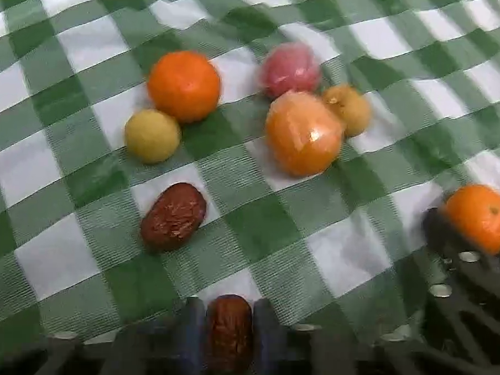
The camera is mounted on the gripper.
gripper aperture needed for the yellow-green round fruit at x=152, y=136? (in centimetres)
About 2.6 centimetres across.
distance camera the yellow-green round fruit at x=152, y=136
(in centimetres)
It's about 18.1 centimetres away.
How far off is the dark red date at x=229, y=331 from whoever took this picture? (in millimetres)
Around 130 millimetres.
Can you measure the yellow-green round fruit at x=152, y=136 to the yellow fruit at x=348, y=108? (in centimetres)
About 9.5 centimetres, straight-line.
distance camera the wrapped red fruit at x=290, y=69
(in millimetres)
Roughly 200 millimetres.
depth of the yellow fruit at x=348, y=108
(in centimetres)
The depth is 19.2 centimetres.
